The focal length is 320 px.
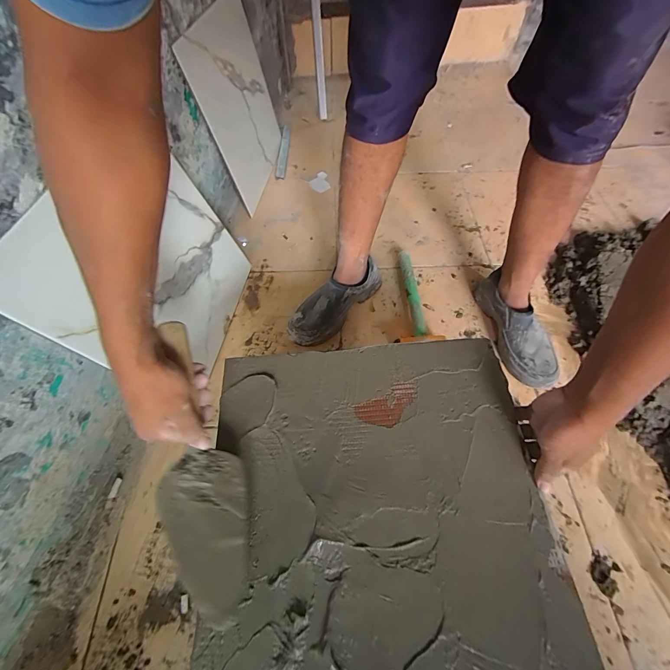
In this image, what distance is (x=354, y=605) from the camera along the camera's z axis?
1.112 ft

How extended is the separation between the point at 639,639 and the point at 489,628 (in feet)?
1.210

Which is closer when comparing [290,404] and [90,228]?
[90,228]

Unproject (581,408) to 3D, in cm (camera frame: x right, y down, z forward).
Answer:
(25.7, 7.7, 33.7)

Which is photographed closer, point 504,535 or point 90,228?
point 90,228

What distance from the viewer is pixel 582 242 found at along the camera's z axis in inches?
33.31

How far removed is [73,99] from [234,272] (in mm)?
569

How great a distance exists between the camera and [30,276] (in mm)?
408

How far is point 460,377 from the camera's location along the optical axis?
18.02 inches

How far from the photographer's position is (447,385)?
45.4 centimetres

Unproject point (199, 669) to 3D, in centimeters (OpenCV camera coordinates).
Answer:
(-13.4, 33.1, 32.1)

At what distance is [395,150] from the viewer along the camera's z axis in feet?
1.876

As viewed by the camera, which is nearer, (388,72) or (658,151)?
(388,72)

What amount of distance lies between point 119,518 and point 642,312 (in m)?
0.794

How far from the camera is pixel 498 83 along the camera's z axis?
4.425ft

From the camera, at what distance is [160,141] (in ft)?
0.901

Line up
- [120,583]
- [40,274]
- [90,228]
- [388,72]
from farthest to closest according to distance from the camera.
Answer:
[120,583]
[388,72]
[40,274]
[90,228]

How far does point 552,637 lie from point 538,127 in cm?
66.4

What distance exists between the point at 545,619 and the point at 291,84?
1713 mm

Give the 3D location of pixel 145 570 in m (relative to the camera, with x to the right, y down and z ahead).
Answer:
(-0.315, 0.393, 0.540)

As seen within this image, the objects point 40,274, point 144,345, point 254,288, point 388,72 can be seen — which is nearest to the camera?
point 144,345

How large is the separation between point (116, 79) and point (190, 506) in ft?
1.281

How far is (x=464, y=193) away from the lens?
1.001 metres
